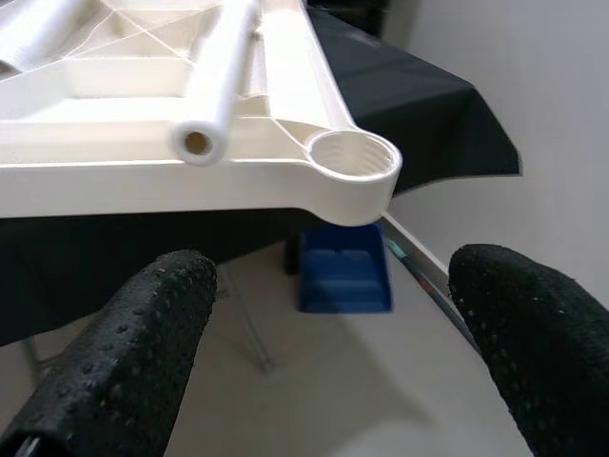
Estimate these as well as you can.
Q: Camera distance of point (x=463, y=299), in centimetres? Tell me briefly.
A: Approximately 9.6 cm.
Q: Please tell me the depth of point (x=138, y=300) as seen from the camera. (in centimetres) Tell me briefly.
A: 6.9 cm from the camera.
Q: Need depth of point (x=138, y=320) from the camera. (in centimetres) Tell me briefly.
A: It's roughly 6.5 cm from the lens.
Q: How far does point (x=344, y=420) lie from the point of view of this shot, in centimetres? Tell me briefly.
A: Roughly 83.7 cm.
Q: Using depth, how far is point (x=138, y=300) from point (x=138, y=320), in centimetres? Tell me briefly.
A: About 0.5 cm, straight-line.
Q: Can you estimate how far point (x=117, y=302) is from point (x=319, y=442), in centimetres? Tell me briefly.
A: It's about 86.5 cm.
